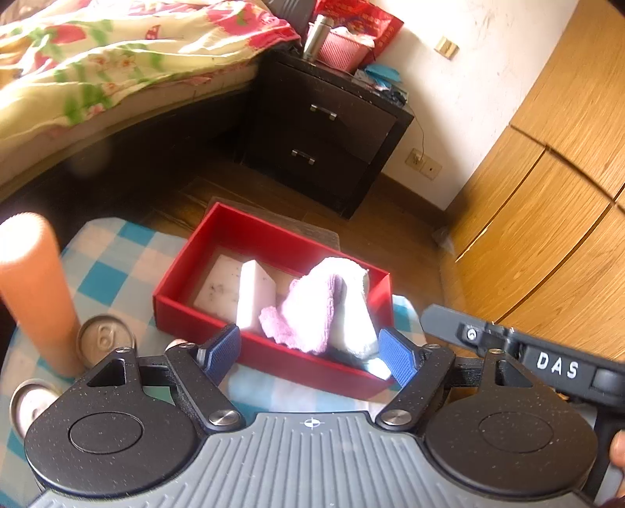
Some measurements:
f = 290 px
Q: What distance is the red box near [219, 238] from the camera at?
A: ~42.6cm
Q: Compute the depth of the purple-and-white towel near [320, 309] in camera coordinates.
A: ~30.7cm
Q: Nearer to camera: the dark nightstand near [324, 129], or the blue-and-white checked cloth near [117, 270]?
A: The blue-and-white checked cloth
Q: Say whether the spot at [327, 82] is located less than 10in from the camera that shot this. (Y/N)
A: N
